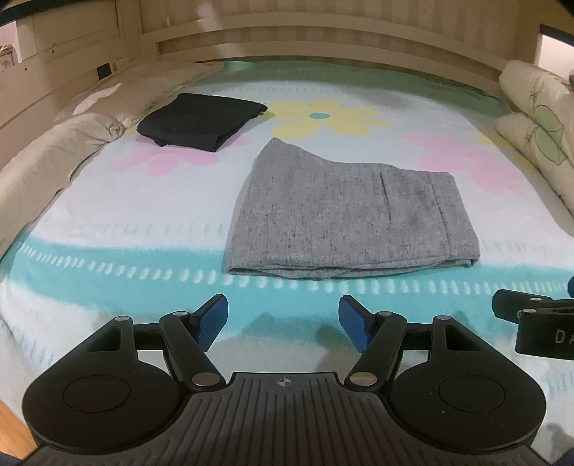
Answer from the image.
what depth is the folded black garment seen at <201, 120> at
Answer: Depth: 49 centimetres.
How far from the wooden headboard seen at <323, 39> is the folded black garment seen at <201, 120>?
Answer: I'd say 85 centimetres.
Who's farther from the camera here, the wooden headboard seen at <323, 39> or the spot at pixel <480, 119>?
Answer: The wooden headboard seen at <323, 39> is deeper.
From the camera, how far is the spot at pixel <183, 266>?
Answer: Its depth is about 28 centimetres.
Estimate the camera's range to the spot at pixel <495, 325>.
Answer: 22 centimetres, roughly.
